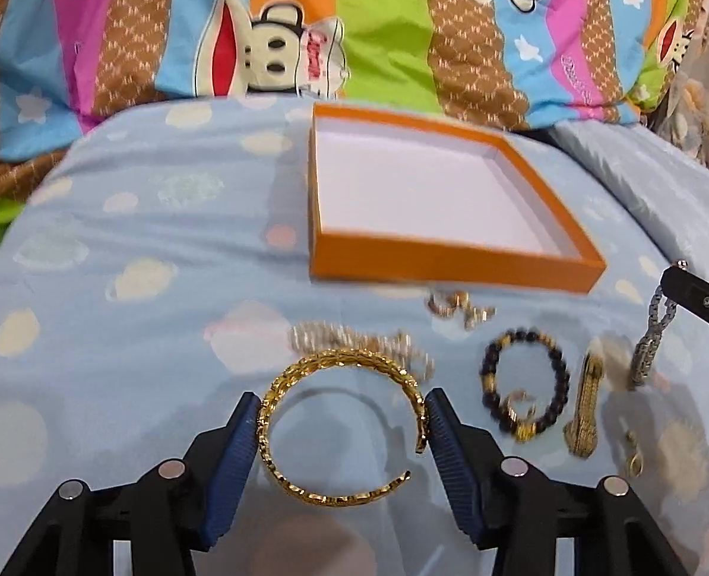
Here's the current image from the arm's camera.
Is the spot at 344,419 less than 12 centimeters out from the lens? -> No.
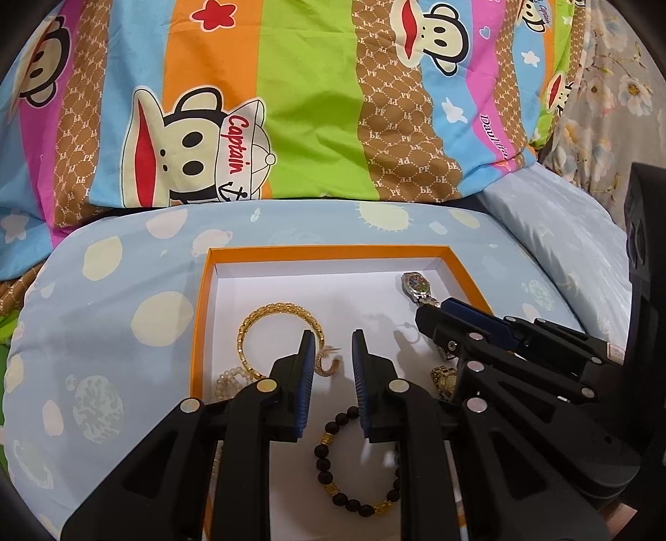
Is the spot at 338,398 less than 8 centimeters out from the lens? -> No.
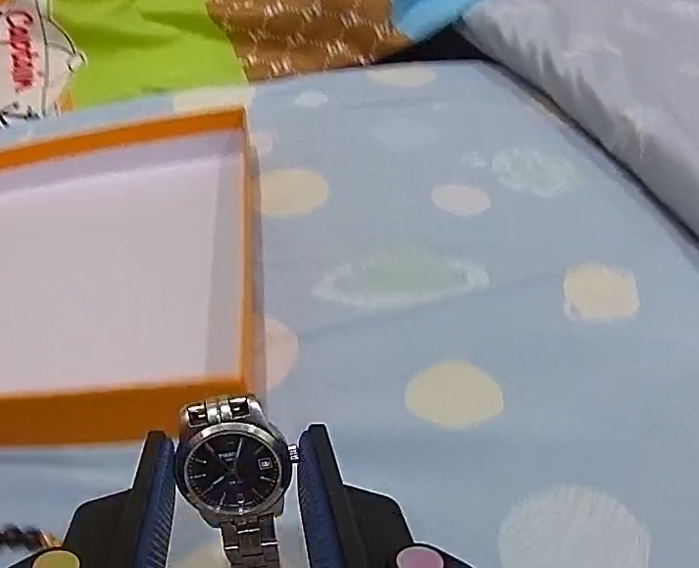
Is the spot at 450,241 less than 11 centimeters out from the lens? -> No.
